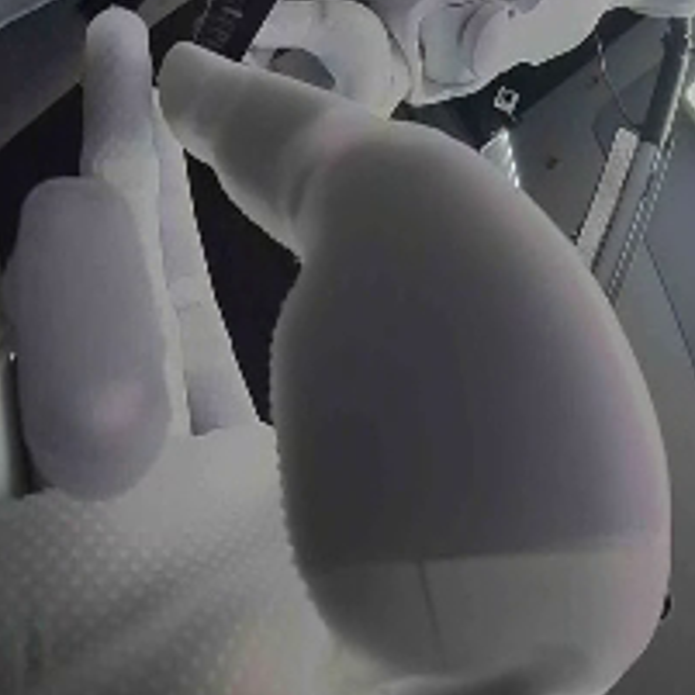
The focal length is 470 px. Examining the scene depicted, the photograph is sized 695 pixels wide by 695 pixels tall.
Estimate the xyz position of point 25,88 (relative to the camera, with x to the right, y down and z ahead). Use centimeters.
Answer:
(-24.6, -15.1, 27.2)

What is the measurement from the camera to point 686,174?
73.69 inches

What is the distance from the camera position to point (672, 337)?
5.736 feet

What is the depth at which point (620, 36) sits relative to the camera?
2.63 meters

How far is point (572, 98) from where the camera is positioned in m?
2.71

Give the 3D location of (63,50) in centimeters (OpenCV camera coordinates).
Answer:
(-22.6, -18.4, 28.9)

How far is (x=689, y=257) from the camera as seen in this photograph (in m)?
1.78

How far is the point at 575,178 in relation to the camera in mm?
2434

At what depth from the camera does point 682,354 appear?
1700 mm

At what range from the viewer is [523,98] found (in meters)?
2.91

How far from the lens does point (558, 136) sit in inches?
104.27
